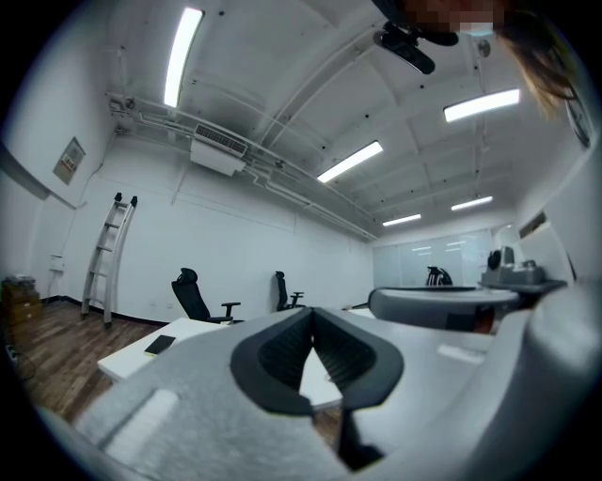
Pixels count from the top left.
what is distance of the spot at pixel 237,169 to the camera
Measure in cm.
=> 214.5 cm
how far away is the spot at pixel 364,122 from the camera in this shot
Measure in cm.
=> 188.1 cm
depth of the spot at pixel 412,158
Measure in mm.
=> 2429 mm
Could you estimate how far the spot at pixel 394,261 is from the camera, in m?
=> 4.450 m
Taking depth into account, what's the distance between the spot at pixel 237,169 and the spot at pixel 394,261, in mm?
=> 5214 mm
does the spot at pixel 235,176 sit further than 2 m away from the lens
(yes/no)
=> yes
